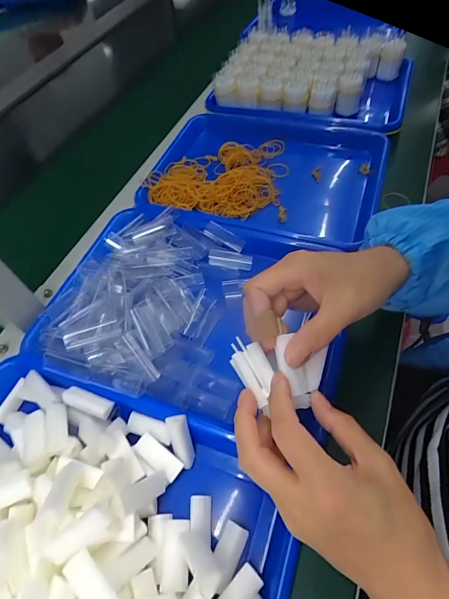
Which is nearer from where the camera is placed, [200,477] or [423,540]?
[423,540]

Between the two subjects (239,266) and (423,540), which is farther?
(239,266)

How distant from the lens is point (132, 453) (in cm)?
30.9

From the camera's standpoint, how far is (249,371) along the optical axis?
271 mm

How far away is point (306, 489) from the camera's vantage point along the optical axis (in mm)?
204

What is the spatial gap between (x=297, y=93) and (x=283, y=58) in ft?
0.365

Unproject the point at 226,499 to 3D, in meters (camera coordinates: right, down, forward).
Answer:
(0.001, 0.175, 0.305)

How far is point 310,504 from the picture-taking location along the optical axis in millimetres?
203

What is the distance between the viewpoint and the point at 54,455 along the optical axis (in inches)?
12.16

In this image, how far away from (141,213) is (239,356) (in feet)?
0.898

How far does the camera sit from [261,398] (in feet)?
0.863

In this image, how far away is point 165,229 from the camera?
0.436 meters

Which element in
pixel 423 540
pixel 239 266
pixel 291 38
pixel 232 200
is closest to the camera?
pixel 423 540

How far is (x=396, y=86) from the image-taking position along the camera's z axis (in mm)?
638

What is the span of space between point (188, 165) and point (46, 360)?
36.3 centimetres

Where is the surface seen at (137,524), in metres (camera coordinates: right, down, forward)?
(-0.069, 0.177, 0.274)

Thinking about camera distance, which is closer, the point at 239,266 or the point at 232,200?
the point at 239,266

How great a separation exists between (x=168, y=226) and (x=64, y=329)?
173 millimetres

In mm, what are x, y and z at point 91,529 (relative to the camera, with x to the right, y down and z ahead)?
(-93, 161, 244)

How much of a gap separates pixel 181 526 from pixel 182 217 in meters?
0.342

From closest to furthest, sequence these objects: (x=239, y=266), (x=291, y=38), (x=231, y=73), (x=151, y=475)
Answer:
(x=151, y=475)
(x=239, y=266)
(x=231, y=73)
(x=291, y=38)

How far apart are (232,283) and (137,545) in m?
0.267

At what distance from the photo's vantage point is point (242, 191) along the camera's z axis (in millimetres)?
495
